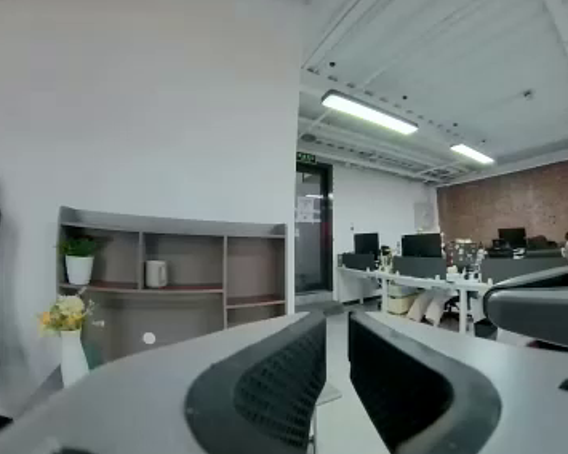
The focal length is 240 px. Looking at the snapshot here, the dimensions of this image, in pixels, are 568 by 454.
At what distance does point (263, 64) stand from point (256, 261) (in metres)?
1.030

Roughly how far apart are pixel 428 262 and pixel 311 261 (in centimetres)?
198.4

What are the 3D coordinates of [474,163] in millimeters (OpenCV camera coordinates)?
(3905, -1252, 3900)

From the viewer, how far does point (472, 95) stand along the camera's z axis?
196.3 cm

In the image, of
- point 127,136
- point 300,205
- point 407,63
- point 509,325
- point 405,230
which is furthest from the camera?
point 405,230

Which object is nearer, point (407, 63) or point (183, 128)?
point (183, 128)

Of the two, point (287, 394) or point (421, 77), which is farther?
point (421, 77)

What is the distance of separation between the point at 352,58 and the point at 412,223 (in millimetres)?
3900

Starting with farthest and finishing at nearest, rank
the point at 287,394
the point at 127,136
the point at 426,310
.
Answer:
the point at 426,310
the point at 127,136
the point at 287,394

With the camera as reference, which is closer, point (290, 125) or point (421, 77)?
point (290, 125)

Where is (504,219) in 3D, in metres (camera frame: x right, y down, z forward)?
(4.302, -0.018, 3.550)

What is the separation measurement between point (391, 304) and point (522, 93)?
3203mm

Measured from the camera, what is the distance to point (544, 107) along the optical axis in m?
1.718

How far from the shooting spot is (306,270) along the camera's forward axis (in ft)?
13.082

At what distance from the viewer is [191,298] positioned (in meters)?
1.012

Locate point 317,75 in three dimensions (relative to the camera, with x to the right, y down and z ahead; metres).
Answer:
(0.290, -1.531, 2.152)

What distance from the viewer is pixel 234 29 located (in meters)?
1.102

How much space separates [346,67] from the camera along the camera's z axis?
1.992m

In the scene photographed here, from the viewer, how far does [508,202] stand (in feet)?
11.421

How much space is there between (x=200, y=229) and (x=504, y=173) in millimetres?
5425

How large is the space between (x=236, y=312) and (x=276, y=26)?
5.222 ft

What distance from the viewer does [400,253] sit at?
10.323 feet

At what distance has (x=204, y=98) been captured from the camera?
104.8 cm
